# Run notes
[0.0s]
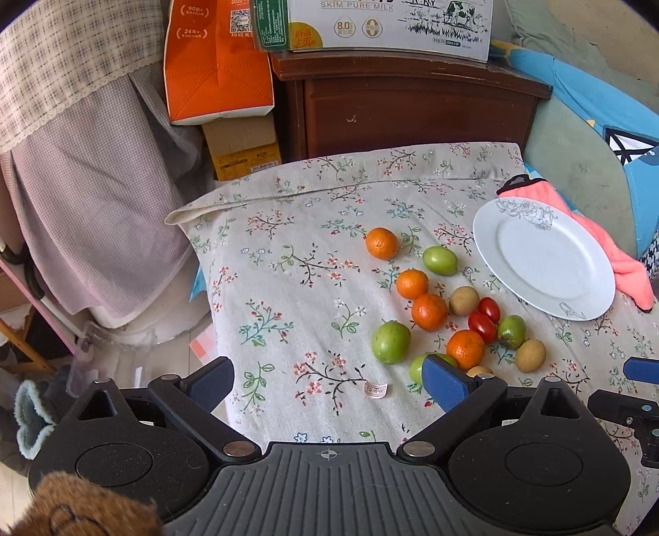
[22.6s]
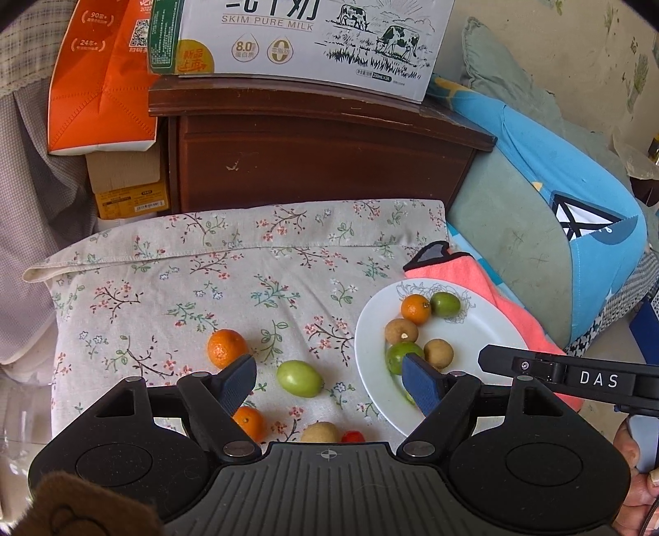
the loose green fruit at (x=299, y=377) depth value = 8.7 in
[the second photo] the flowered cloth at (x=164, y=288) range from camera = 10.8 in
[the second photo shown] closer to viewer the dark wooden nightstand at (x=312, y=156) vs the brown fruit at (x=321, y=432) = the brown fruit
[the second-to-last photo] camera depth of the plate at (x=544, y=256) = 12.0 in
